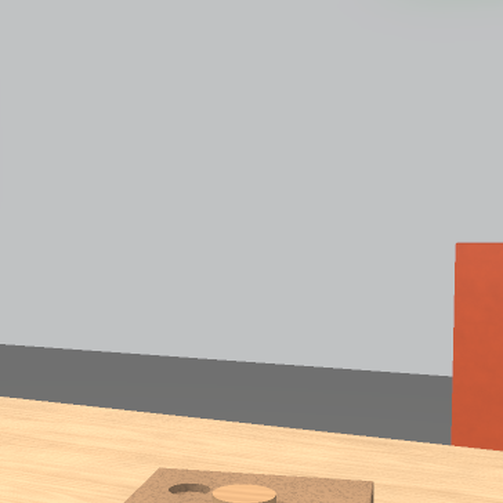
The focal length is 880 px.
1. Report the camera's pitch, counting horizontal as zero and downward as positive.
2°.
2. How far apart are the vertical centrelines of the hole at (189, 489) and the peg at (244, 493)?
3.2 cm.
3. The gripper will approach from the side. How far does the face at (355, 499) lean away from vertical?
90°.
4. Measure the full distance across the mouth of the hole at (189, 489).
1.6 cm.
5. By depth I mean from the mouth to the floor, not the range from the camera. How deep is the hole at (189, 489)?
0.3 cm.
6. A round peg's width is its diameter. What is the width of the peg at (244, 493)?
2.3 cm.
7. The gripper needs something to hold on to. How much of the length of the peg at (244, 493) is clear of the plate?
0.6 cm.
